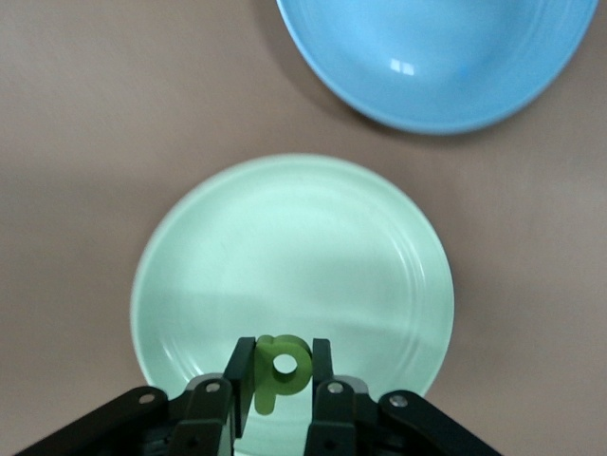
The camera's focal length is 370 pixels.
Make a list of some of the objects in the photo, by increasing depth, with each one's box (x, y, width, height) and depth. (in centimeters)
- blue bowl: [278, 0, 320, 134]; 23.2 cm
- light green plate: [131, 154, 322, 302]; 23.8 cm

